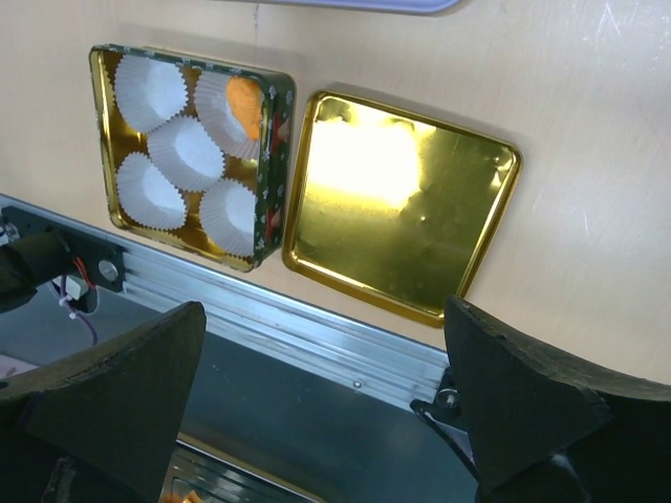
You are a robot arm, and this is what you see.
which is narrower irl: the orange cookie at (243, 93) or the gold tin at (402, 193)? the orange cookie
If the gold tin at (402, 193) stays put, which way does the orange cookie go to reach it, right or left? right
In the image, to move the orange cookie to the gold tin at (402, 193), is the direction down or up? down
